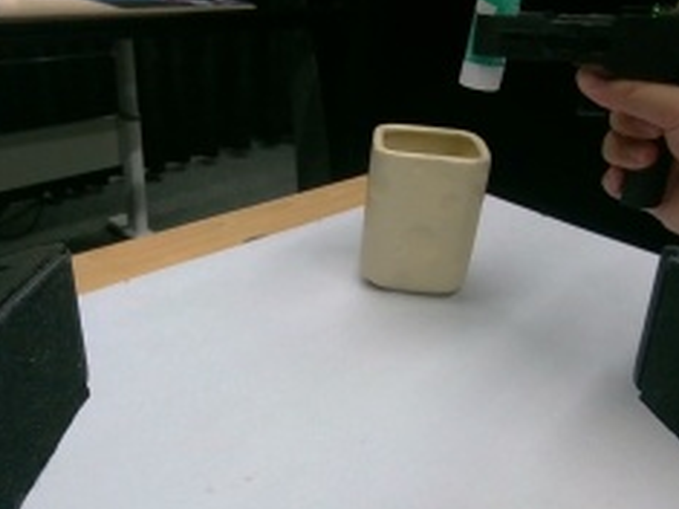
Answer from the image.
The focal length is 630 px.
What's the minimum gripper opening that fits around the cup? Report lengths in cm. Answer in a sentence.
That'd be about 7.9 centimetres.
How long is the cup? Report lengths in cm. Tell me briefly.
12.7 centimetres.
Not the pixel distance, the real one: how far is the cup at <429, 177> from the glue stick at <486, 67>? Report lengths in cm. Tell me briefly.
Just about 7.9 centimetres.
